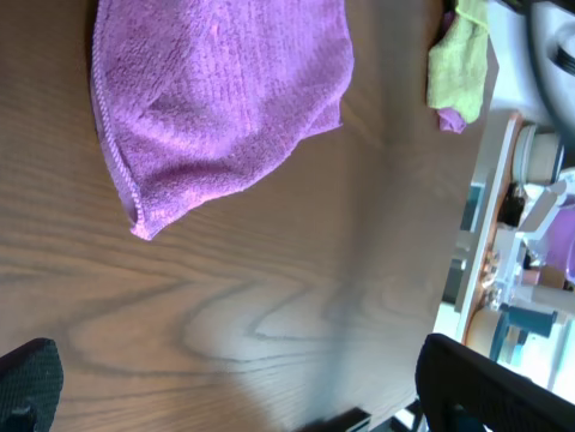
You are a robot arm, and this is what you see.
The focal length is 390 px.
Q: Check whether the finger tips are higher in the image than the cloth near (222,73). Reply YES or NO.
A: NO.
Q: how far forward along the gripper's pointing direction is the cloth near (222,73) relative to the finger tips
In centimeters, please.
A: 22.6 centimeters ahead.
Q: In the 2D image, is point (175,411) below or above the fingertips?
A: Point (175,411) appears below the fingertips in the 2D image.
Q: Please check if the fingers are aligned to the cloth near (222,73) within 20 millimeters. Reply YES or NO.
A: NO
